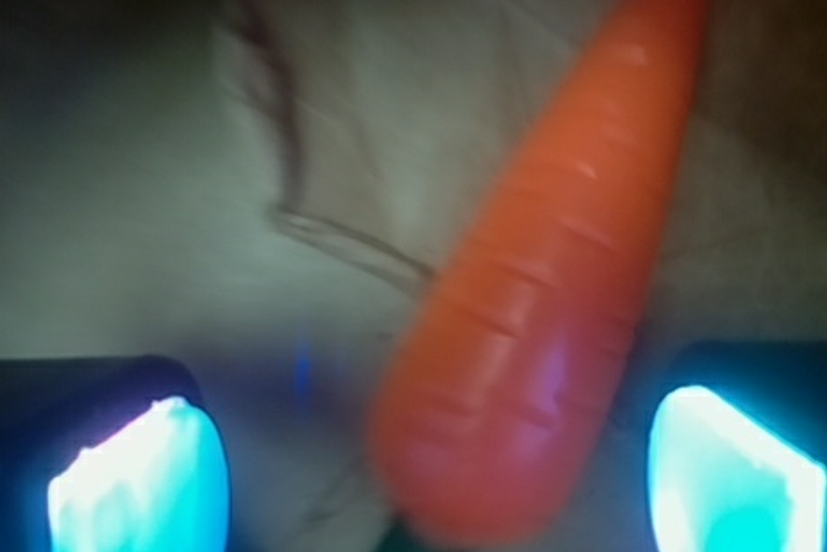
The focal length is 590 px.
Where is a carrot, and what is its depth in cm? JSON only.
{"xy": [502, 379], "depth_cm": 7.3}
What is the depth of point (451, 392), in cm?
7.3
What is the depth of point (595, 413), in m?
0.076
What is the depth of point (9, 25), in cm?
9.7
